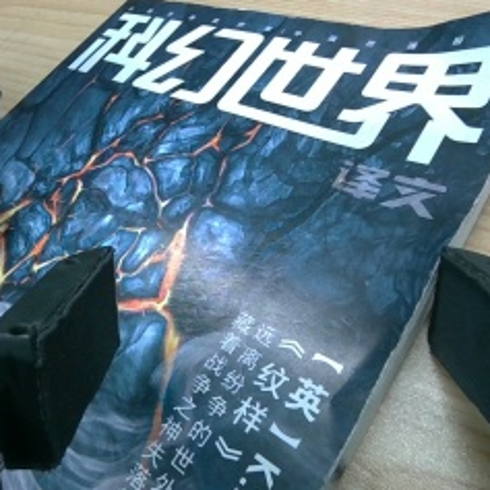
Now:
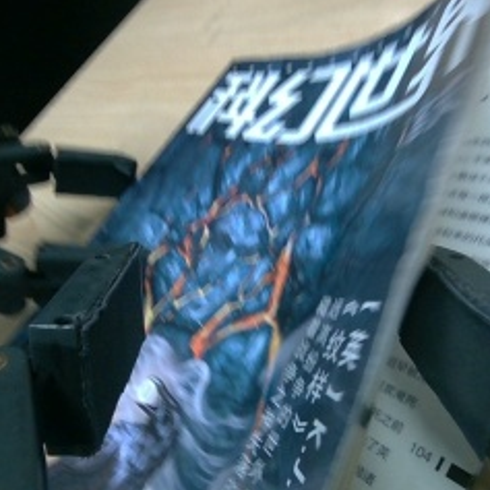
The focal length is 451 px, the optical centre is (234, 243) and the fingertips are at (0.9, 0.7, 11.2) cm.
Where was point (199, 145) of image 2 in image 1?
[81, 87]
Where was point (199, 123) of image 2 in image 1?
[83, 59]
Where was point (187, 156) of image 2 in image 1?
[65, 97]
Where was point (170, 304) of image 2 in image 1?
[27, 267]
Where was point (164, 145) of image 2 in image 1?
[38, 81]
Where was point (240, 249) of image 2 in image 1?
[121, 213]
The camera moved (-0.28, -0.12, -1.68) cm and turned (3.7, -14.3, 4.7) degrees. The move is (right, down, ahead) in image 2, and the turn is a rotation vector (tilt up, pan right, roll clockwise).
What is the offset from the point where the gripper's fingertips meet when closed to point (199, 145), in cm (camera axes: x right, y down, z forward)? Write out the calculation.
Match in image 1: (81, 87)
Lens distortion: small
With the camera's turn undone = (81, 87) rotated by (-3.7, 14.3, -4.7) degrees = (191, 134)
Parallax in y = 134 − 145 = -11 px
Pixels from centre = 134 − 243 = -109 px
Depth = (focal length × move down − pixels from centre × move ahead) ÷ parallax = (451 × (-0.12) − (-109) × (-1.68)) ÷ (-11) = (-54.12 − 183.12) ÷ (-11) = -237.24 ÷ (-11) = 21.6 cm
Right of the camera = (x − centre x) × depth ÷ focal length = (199 − 234) × 21.6 ÷ 451 = -1.7 cm
Down from the camera = (y − centre y) × depth ÷ focal length = (145 − 243) × 21.6 ÷ 451 = -4.7 cm
From the fingertips = (right, down, depth) − fingertips = (-1.7, -4.7, 21.6) − (0.9, 0.7, 11.2) = (-2.6, -5.4, 10.4) cm
Between the fingers? no
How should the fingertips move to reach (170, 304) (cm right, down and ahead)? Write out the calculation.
Match in image 1: (27, 267)
Lens distortion: small
With the camera's turn undone = (27, 267) rotated by (-3.7, 14.3, -4.7) degrees = (154, 305)
Parallax in x = 154 − 170 = -16 px
Pixels from centre = 154 − 234 = -80 px
Depth = (focal length × move right − pixels from centre × move ahead) ÷ parallax = (451 × (-0.28) − (-80) × (-1.68)) ÷ (-16) = (-126.28 − 134.4) ÷ (-16) = -260.68 ÷ (-16) = 16.3 cm
Right of the camera = (x − centre x) × depth ÷ focal length = (170 − 234) × 16.3 ÷ 451 = -2.3 cm
Down from the camera = (y − centre y) × depth ÷ focal length = (304 − 243) × 16.3 ÷ 451 = 2.2 cm
From the fingertips = (right, down, depth) − fingertips = (-2.3, 2.2, 16.3) − (0.9, 0.7, 11.2) = (-3.2, 1.5, 5.1) cm
Between the fingers? no
